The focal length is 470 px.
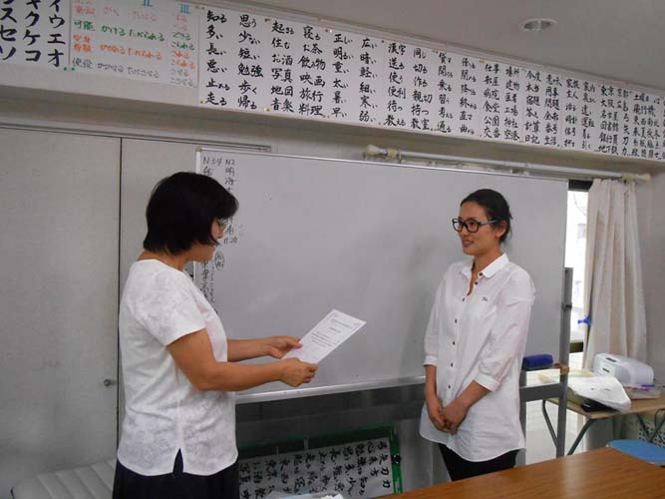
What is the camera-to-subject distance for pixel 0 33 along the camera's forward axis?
5.45 ft

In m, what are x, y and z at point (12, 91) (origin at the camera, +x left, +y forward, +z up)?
(1.22, 1.78, 0.60)

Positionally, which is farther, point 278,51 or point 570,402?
point 570,402

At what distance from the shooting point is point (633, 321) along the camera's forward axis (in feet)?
10.2

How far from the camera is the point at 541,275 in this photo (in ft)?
7.97

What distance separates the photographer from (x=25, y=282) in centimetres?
195

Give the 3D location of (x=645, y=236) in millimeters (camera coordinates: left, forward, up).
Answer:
(-2203, 3273, 95)

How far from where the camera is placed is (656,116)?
301 cm

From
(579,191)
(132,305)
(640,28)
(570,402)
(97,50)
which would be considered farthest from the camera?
(579,191)

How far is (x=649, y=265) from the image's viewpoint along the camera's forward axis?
10.8ft

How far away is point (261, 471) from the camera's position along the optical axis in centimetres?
215

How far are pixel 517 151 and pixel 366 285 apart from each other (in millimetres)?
1394

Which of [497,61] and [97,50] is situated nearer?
[97,50]

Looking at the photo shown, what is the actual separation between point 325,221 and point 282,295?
1.22ft

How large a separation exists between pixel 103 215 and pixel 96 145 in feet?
0.99

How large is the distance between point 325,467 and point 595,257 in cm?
215

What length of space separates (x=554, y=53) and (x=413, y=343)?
1.69 metres

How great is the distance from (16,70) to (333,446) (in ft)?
6.78

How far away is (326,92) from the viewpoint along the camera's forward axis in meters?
2.12

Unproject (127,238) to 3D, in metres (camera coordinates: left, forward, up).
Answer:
(0.92, 2.08, 0.05)

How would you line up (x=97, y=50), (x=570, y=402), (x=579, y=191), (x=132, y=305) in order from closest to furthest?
(x=132, y=305)
(x=97, y=50)
(x=570, y=402)
(x=579, y=191)

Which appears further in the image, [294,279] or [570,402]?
[570,402]

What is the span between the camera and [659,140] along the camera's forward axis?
9.96 ft
